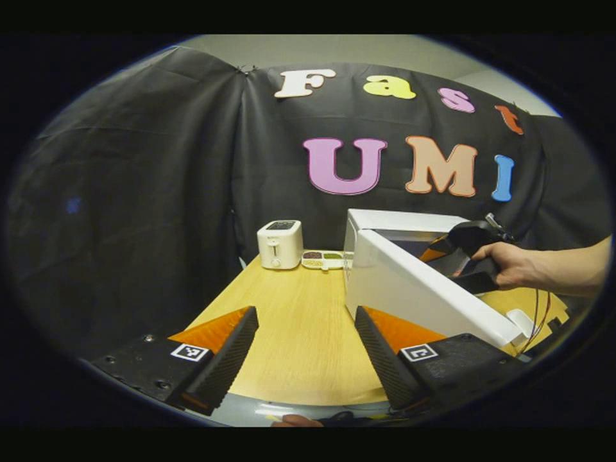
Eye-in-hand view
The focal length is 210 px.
Q: Camera-to-point at (188, 199) range? Reply in plain English.
A: The depth of the point at (188, 199) is 59.3 centimeters.
Q: I need to know: is the point at (416, 335) nearer the camera than the point at (383, 258) is? Reply YES or NO.
A: YES
Q: Is the point at (453, 206) nearer the camera than the point at (330, 290), or is it the reverse? Reply in plain English.
A: Of the point at (453, 206) and the point at (330, 290), the one in front from the camera's view is the point at (330, 290).
Q: Estimate how far the point at (383, 258) lies from the point at (330, 290) in the physical scene. Reply in plain English.
A: From the point at (330, 290) to the point at (383, 258) it is 29.2 centimeters.
Q: i need the depth for the point at (318, 195)
Reply in plain English.
A: The point at (318, 195) lies at roughly 79.4 centimeters from the camera.
Q: What distance separates the point at (405, 158) from the camera? Reply in plain English.
A: The camera is separated from the point at (405, 158) by 67.0 centimeters.
